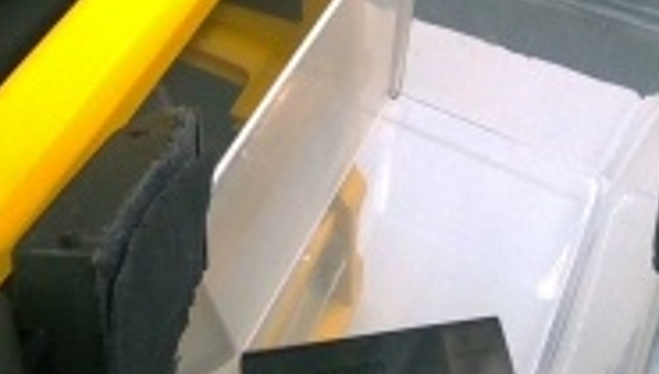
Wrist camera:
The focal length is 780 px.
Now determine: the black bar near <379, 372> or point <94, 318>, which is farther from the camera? black bar near <379, 372>
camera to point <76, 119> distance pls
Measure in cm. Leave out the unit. 11.3
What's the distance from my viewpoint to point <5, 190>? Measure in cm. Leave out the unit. 10.6
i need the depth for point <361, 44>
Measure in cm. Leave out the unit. 16.9
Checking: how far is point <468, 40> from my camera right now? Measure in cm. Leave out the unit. 19.0
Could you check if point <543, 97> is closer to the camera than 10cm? no
